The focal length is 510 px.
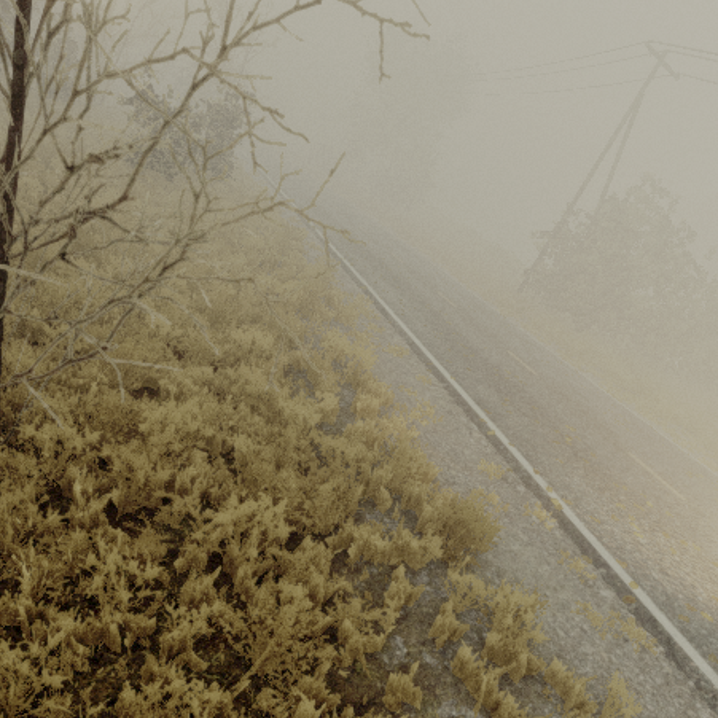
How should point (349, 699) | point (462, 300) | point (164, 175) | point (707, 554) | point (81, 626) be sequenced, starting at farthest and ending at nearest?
point (462, 300), point (164, 175), point (707, 554), point (349, 699), point (81, 626)

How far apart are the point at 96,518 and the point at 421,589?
2919 millimetres

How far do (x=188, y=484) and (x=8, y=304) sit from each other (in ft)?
6.96

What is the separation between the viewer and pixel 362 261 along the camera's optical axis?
18.9 meters

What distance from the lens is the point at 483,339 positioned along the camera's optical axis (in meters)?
14.9

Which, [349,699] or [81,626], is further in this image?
[349,699]

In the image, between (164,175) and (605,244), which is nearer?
(164,175)

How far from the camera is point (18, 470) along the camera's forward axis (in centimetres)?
439

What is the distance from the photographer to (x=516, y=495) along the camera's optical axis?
7502mm

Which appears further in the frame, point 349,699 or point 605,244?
point 605,244

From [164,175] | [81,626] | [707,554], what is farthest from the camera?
[164,175]

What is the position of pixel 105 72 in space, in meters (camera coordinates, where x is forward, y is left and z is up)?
(3.25, 1.52, 1.69)

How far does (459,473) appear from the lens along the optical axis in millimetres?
7444

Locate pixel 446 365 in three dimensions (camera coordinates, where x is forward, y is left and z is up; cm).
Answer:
(1156, -197, -19)

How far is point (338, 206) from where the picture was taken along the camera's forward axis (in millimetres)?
32508

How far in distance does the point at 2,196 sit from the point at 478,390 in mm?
8843

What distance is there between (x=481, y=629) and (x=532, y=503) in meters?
3.12

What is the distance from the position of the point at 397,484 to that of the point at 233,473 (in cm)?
201

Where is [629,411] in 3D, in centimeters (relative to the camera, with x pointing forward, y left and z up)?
(1471, -782, -157)

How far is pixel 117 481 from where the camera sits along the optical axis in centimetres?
444

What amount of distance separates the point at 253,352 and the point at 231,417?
1.92 m

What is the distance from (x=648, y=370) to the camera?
76.6ft
